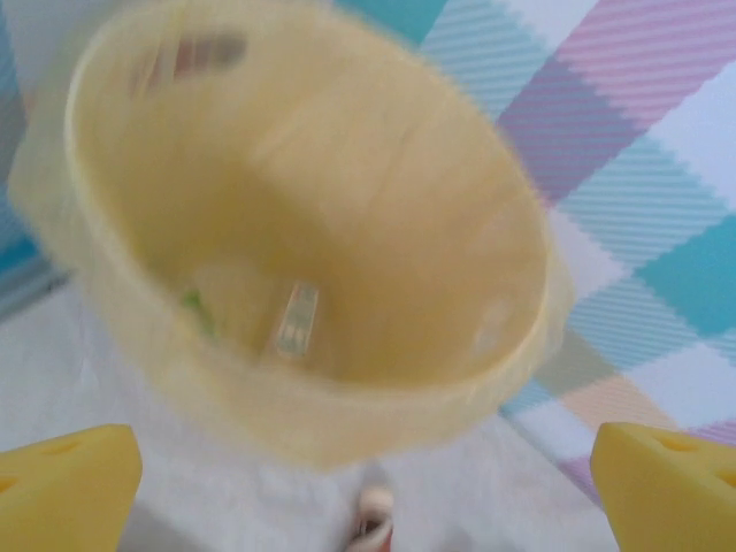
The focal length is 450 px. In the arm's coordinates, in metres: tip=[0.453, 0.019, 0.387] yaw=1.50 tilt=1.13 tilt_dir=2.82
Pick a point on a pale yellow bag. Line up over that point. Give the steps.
Pale yellow bag: pixel (294, 223)
Going straight down, the gripper lands: below the image
Offset right in the image ≈ 0.038 m
Offset up in the image ≈ 0.241 m
Image right, in the arm's axes = (cos(yaw), sin(yaw)) = (cos(1.50), sin(1.50)) = (0.071, 0.997)
Image up, in the arm's axes = (-sin(yaw), cos(yaw)) = (-0.997, 0.071)
Move = offset right × image right + offset up × image up = 0.038 × (0.071, 0.997) + 0.241 × (-0.997, 0.071) = (-0.238, 0.055) m
Target = tip + move = (0.453, 0.019) + (-0.238, 0.055) = (0.215, 0.074) m
Distance to move = √((-0.238)² + 0.055²) = 0.244 m
Already lined up (within 0.02 m)? 0.244 ≥ 0.02, so no
